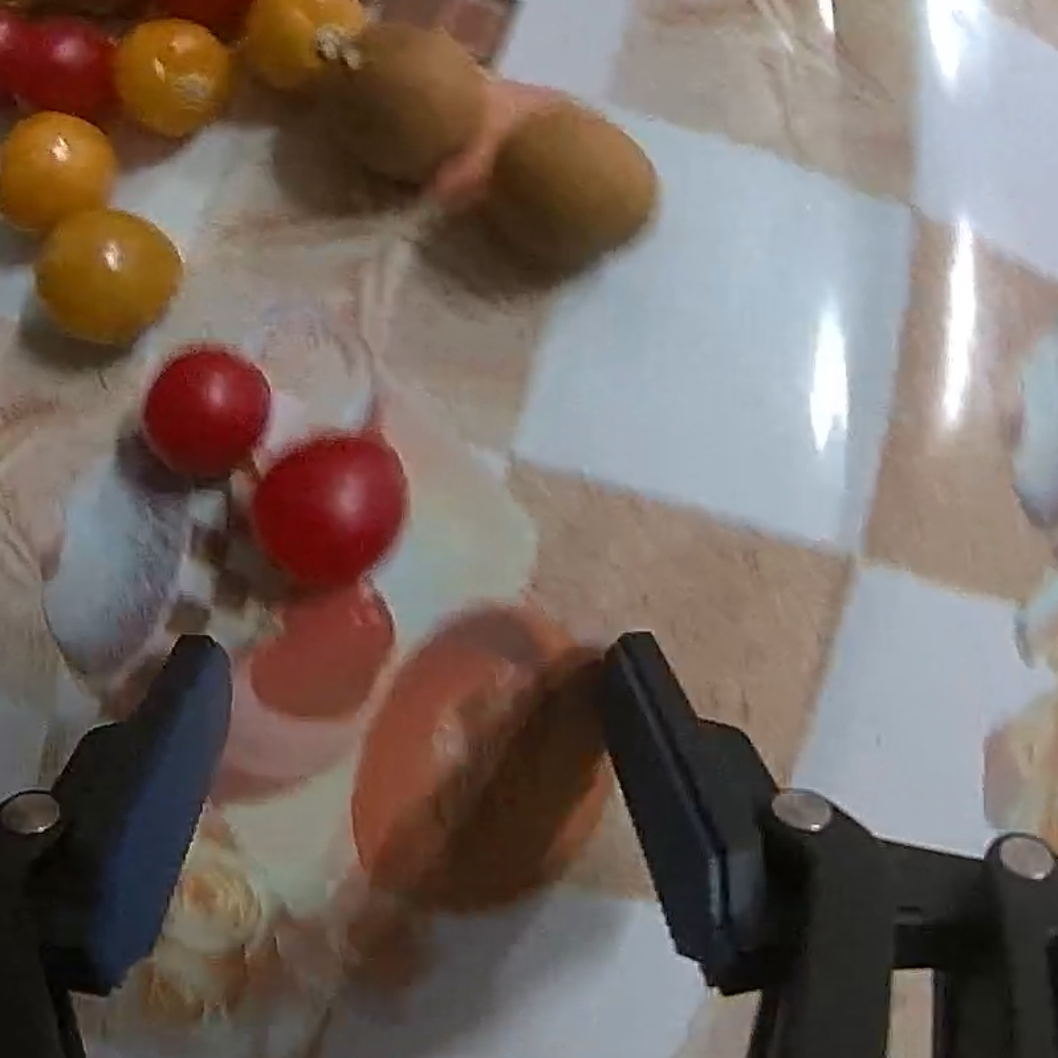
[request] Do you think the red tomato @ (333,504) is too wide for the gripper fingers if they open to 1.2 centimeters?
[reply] yes
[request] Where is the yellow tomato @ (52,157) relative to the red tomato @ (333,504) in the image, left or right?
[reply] left
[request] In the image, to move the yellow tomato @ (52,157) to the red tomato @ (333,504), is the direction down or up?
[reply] down
